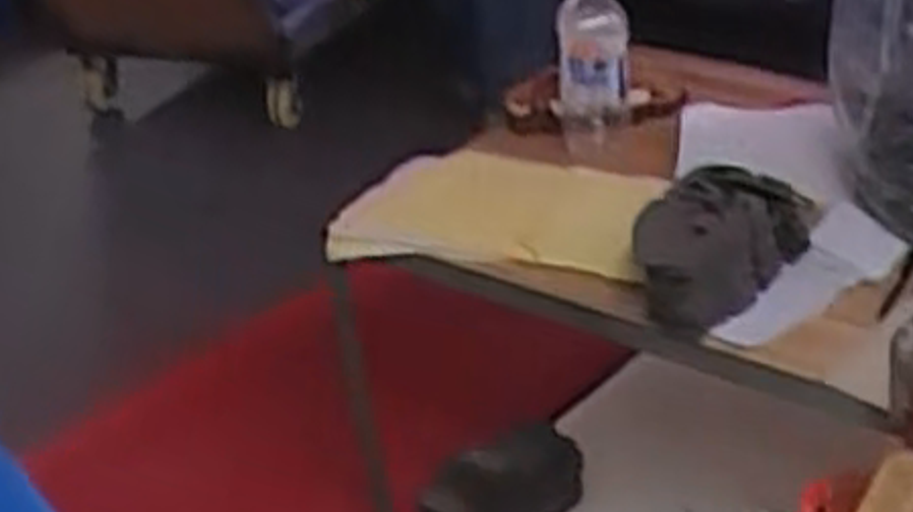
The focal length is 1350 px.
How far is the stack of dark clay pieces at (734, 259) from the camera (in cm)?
130.1
